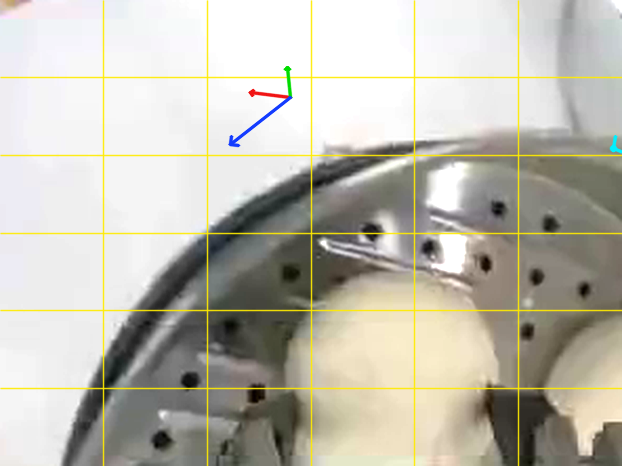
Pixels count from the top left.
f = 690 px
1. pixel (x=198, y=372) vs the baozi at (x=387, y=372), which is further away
Pixel (x=198, y=372)
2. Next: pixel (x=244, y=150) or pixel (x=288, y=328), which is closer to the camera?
Pixel (x=288, y=328)
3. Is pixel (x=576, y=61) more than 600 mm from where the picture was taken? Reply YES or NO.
NO
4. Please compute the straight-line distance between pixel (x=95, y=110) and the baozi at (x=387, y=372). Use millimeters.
253 mm
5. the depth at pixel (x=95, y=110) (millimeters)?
385 mm
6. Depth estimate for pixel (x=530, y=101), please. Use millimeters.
444 mm
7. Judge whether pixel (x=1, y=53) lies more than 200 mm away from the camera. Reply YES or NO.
YES
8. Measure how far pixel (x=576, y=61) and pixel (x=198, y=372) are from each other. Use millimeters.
338 mm
